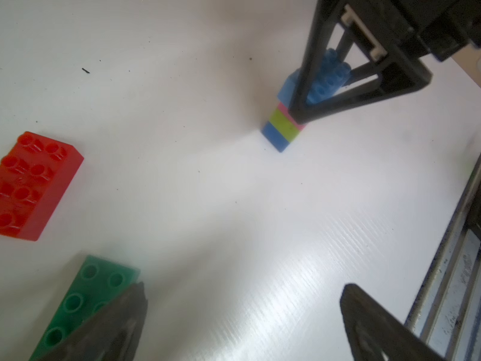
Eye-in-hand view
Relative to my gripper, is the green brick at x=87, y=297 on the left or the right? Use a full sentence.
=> With respect to the fingers, the green brick at x=87, y=297 is located on the left.
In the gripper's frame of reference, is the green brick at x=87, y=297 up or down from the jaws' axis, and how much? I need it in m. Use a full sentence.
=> For the arm to point straight at the green brick at x=87, y=297, its up/down shift in the gripper's own frame is 0.024 m down.
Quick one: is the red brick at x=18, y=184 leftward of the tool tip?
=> Yes
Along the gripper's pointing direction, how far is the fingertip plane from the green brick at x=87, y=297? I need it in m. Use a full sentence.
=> In the gripper's forward direction, the gap from the tips to the green brick at x=87, y=297 measures 0.015 m.
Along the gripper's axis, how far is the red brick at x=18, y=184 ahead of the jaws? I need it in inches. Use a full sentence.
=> The remaining forward travel before the fingers are even with the red brick at x=18, y=184 is 2.1 in.
